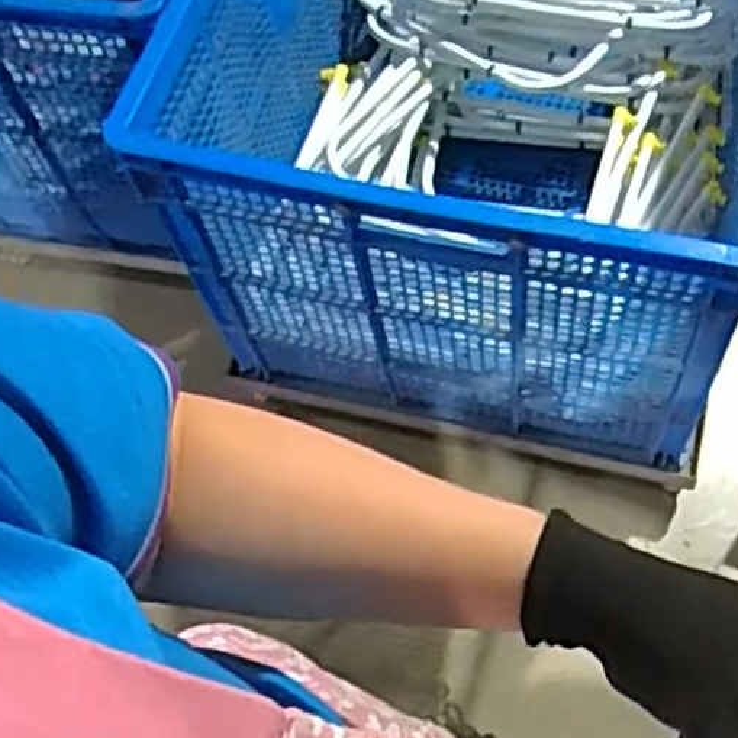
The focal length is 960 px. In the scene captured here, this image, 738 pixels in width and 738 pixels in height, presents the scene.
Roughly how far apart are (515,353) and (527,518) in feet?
2.611

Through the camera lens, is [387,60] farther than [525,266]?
Yes

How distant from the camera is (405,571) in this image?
1.266 ft

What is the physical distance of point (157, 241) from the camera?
163.4 centimetres

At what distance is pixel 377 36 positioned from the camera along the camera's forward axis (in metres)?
1.564

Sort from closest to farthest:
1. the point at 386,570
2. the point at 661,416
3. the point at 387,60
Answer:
1. the point at 386,570
2. the point at 661,416
3. the point at 387,60

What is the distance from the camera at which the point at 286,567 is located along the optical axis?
1.275 ft

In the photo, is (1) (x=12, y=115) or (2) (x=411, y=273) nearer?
(2) (x=411, y=273)

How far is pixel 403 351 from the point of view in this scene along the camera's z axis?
1.272 metres

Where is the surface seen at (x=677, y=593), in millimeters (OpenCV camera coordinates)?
(119, 87, 364)

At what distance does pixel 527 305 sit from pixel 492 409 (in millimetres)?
320

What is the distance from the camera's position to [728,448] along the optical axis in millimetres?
1778

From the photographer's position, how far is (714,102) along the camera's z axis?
1.457 metres

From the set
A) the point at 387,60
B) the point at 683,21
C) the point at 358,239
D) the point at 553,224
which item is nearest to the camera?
the point at 553,224

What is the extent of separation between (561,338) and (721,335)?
0.615 ft

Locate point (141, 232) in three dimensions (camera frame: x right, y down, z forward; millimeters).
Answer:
(-360, -223, 1615)

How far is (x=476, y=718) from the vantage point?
1.339 metres

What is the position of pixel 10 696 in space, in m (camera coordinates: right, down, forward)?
(-0.065, 0.060, 0.192)

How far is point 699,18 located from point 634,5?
10.4 cm

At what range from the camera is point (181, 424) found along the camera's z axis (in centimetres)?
40.8

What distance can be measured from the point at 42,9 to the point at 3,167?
0.398 meters

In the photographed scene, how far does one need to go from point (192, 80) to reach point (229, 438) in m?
0.843

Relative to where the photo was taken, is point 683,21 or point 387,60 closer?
point 683,21
